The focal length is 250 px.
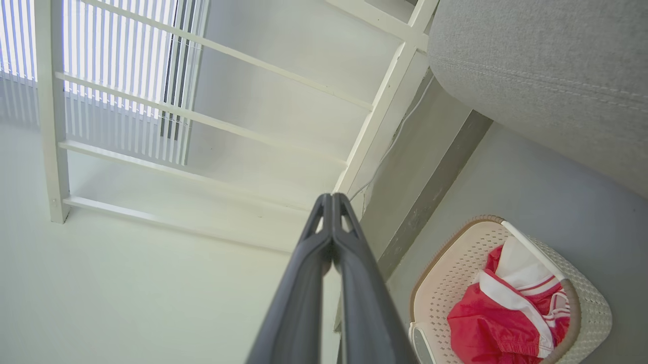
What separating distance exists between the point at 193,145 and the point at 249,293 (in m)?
0.605

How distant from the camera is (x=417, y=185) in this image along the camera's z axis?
0.711 metres

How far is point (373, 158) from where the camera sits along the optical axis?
3.437ft

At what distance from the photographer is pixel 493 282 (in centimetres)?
41.5

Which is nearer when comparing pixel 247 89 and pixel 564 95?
pixel 564 95

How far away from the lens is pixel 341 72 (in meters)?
0.914

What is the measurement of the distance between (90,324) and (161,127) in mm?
659

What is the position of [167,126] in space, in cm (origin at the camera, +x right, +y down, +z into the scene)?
(-56.0, -19.4, 86.3)

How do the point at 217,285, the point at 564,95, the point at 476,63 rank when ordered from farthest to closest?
1. the point at 217,285
2. the point at 476,63
3. the point at 564,95

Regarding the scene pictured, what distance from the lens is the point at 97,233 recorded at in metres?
0.786

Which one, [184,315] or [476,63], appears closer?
[476,63]

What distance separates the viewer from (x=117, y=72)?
0.738 m

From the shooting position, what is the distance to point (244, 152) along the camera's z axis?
3.240 ft

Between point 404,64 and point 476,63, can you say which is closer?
point 476,63

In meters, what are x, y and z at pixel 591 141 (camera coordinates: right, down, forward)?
(0.198, -0.029, 0.171)

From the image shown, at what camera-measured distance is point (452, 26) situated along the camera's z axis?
1.004 feet

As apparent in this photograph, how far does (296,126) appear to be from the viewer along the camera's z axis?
0.984 meters

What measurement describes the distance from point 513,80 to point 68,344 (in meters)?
1.166

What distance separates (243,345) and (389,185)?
2.437ft

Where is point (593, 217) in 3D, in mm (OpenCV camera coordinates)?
(424, 58, 363)

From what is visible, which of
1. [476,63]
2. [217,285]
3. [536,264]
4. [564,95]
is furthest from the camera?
[217,285]

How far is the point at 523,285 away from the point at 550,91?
354 millimetres

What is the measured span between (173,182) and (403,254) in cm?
86.2
